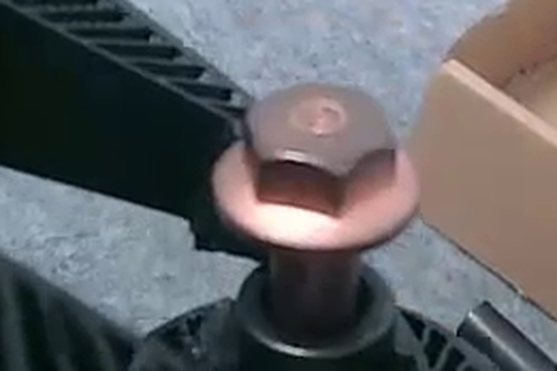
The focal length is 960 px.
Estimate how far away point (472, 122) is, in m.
0.334
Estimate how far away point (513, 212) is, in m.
0.341
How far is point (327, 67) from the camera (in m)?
0.434
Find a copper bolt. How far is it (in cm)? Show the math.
Location: (319, 182)
Endpoints: (253, 238), (408, 157)
Size in pixels = √((408 − 253)² + (238 − 157)²) = 175 px
True size ≈ 1.8 cm
Distance from the camera = focal length × true size / size in pixels = 960 × 1.8 / 175 = 9.9 cm
